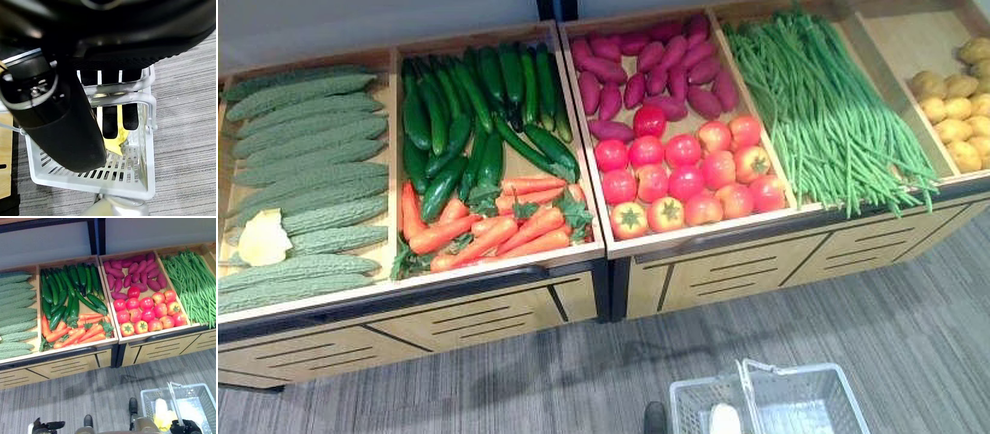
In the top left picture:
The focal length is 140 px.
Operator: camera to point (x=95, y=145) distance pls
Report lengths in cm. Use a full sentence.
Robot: Point (x=95, y=145) has a depth from the camera of 7.6 cm.
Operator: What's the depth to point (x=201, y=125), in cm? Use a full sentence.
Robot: The depth of point (x=201, y=125) is 58.5 cm.
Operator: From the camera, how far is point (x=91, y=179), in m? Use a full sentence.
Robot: Seen from the camera, point (x=91, y=179) lies at a depth of 0.304 m.
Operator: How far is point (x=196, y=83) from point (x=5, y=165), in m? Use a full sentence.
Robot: The Euclidean distance from point (x=196, y=83) to point (x=5, y=165) measures 0.890 m.
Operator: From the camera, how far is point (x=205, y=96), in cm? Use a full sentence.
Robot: From the lens, point (x=205, y=96) is about 62.4 cm away.
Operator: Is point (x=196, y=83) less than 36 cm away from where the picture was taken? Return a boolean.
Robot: False
